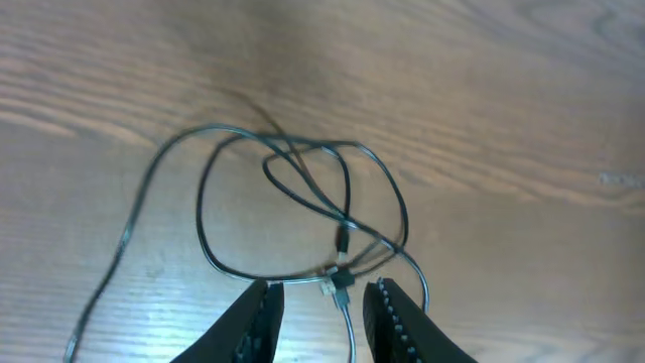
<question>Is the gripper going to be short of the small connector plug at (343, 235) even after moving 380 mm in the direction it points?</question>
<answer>no</answer>
